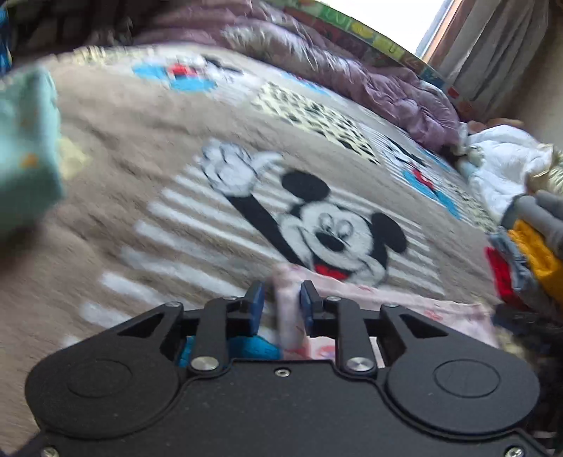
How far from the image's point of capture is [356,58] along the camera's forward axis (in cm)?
114.8

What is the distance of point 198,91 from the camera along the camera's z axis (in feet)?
1.30

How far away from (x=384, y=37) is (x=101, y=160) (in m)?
1.52

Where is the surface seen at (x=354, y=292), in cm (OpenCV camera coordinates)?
(5.5, 5.1, 19.7)

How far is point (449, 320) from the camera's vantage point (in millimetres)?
222

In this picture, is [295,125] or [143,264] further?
[295,125]

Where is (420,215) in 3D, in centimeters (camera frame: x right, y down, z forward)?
(22.1, -1.9, 38.6)

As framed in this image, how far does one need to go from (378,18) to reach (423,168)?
1137 millimetres

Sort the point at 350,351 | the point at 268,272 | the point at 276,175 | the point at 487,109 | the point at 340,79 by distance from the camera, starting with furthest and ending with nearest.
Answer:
the point at 487,109
the point at 340,79
the point at 276,175
the point at 268,272
the point at 350,351

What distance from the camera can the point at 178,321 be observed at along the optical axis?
84 mm

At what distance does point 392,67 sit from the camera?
1.19 meters

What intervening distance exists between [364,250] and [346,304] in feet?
0.52

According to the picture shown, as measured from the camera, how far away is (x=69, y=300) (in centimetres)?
10.4

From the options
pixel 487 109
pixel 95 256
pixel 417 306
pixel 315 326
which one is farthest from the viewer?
pixel 487 109

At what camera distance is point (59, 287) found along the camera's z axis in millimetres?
105

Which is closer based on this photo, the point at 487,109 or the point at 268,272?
the point at 268,272

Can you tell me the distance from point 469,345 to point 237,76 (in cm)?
67.5

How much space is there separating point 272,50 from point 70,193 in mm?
1034

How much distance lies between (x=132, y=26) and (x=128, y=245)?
4.770 feet

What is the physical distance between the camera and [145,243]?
0.15 m

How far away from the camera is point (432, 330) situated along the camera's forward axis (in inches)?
2.89

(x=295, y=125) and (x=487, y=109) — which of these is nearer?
(x=295, y=125)

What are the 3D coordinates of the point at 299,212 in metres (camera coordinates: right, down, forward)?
(0.015, -0.015, 0.253)
